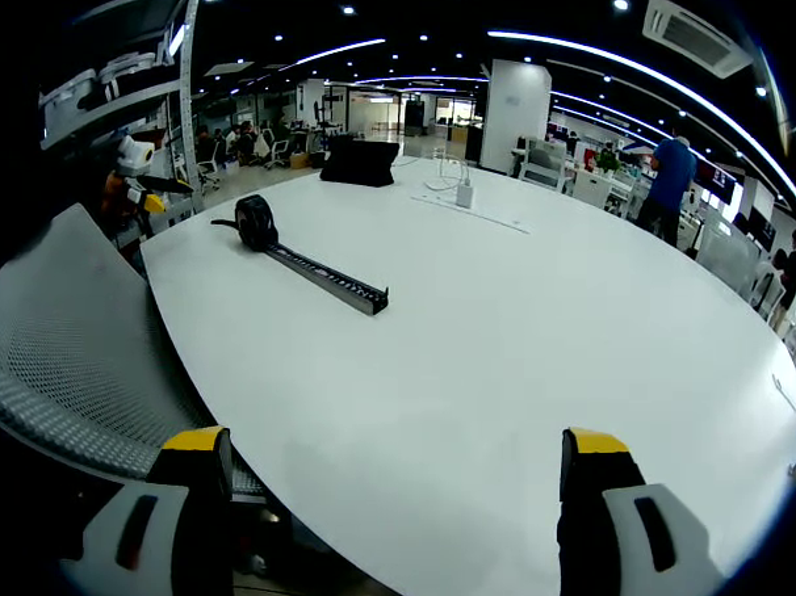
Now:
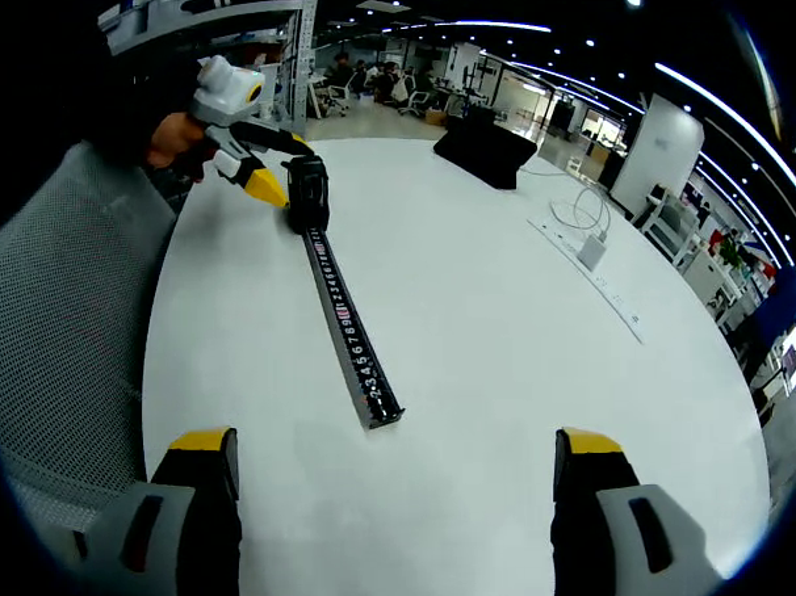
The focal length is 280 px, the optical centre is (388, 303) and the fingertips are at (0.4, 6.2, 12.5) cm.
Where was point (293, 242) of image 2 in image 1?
[258, 257]
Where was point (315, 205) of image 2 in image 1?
[266, 227]
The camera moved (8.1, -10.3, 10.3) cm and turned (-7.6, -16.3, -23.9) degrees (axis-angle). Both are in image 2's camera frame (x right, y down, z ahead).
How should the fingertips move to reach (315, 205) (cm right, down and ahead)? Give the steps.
Match in image 1: (266, 227)
Lens distortion: too large to triangulate
Depth by eye ≈ 30.2 cm
Right of the camera ≈ -8.4 cm
Down from the camera ≈ -11.3 cm
Offset = (right, down, depth) - fingertips = (-8.4, -11.3, 30.2) - (0.4, 6.2, 12.5) = (-8.8, -17.5, 17.7) cm
Between the fingers? no
